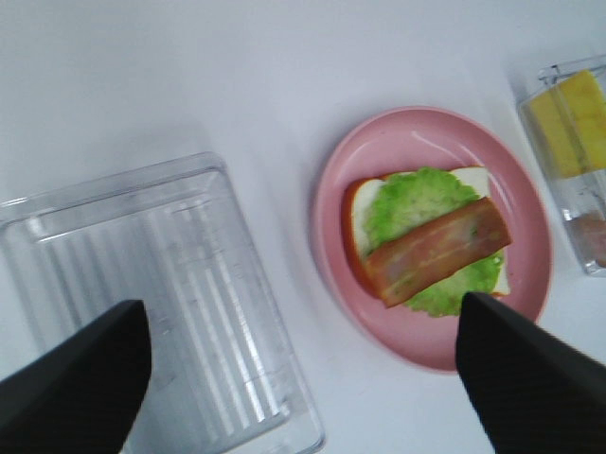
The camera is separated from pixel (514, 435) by 0.095 m.
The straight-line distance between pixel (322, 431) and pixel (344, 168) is 0.195 m.
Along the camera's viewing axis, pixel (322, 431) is 0.336 m out.
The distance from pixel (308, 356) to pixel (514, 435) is 0.260 m.
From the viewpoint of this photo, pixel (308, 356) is 0.344 m away.
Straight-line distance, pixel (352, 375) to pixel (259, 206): 0.145 m.
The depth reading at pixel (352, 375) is 0.351 m.
